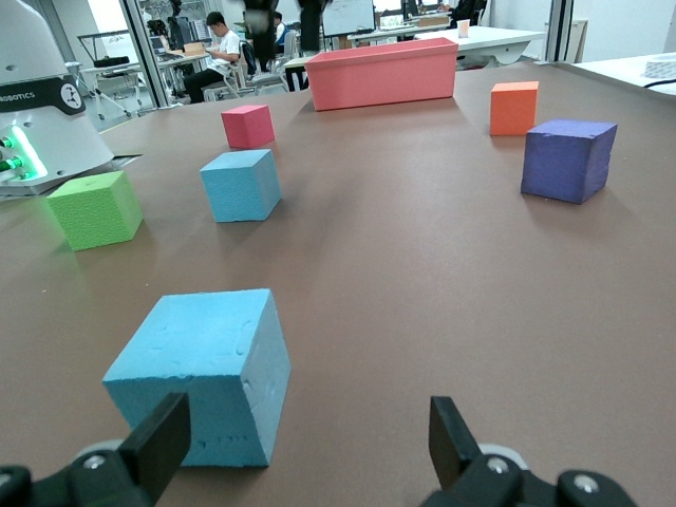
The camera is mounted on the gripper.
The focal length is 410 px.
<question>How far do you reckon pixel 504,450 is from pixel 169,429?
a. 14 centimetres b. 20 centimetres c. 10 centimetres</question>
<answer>a</answer>
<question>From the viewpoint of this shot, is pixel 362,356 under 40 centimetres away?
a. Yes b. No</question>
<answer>a</answer>
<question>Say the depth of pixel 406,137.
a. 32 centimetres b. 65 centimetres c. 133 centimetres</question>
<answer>b</answer>
